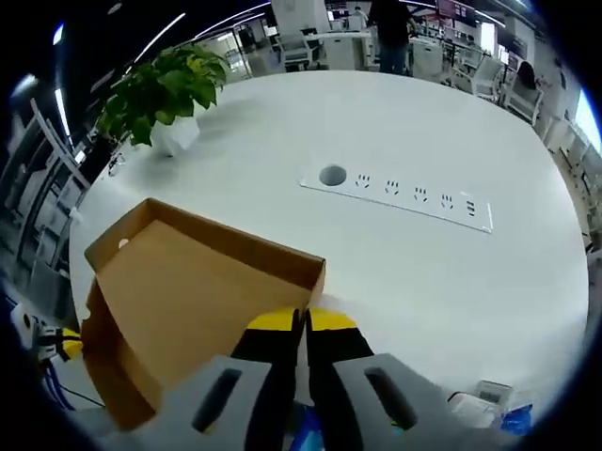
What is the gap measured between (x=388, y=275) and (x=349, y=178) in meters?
0.149

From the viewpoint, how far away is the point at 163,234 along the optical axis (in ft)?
0.774

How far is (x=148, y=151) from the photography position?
581mm

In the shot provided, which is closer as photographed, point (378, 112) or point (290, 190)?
point (290, 190)

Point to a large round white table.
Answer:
(489, 282)

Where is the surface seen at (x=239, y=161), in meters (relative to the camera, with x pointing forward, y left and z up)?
(0.358, 0.121, 0.117)

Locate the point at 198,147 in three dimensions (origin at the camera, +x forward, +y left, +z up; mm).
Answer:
(443, 269, 196)

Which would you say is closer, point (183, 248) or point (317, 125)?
point (183, 248)

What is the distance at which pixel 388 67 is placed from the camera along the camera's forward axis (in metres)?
1.647

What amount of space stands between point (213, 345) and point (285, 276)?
9.2 centimetres

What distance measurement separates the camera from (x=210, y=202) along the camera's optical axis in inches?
12.26

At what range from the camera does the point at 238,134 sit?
42.2 centimetres

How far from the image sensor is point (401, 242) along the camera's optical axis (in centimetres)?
20.9

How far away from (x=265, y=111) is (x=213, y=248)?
0.413 m

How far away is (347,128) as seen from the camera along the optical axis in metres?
0.347

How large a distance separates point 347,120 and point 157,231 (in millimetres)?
402

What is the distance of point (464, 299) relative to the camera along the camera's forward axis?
0.153m

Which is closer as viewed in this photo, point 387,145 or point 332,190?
point 332,190
